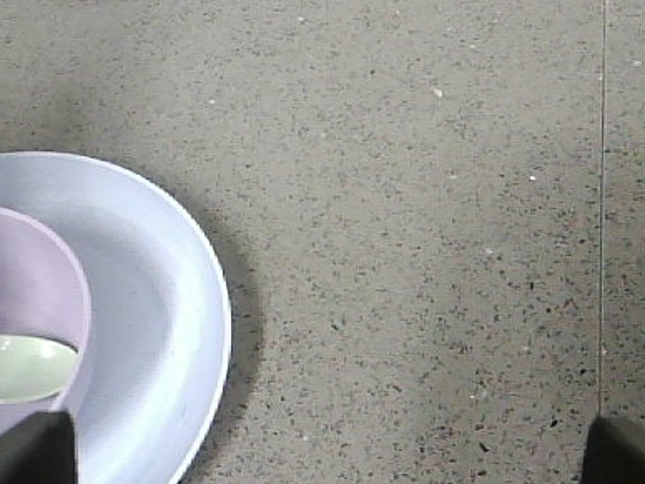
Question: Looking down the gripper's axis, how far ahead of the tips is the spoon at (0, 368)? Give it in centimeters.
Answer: 22.5

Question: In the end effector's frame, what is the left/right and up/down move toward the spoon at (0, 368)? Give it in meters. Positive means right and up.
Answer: (-0.147, -0.100)

